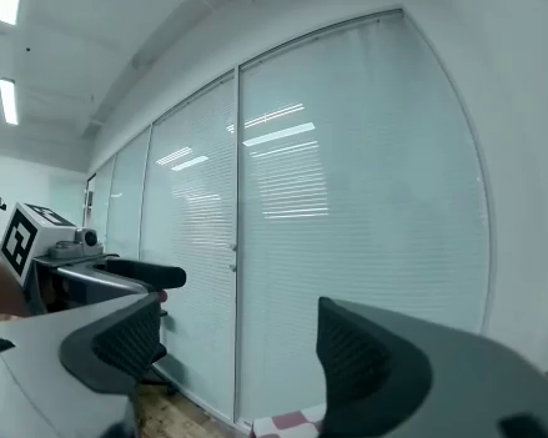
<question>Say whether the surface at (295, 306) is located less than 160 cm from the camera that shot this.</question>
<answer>Yes.</answer>
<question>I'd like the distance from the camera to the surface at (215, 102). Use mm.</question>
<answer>About 1129 mm.</answer>
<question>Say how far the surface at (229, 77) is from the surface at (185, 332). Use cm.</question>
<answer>About 178.8 cm.</answer>
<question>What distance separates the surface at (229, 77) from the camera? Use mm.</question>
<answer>Maybe 1090 mm.</answer>
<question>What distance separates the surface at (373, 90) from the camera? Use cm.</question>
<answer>Approximately 71.3 cm.</answer>
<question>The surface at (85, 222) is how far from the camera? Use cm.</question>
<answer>The depth is 260.0 cm.</answer>
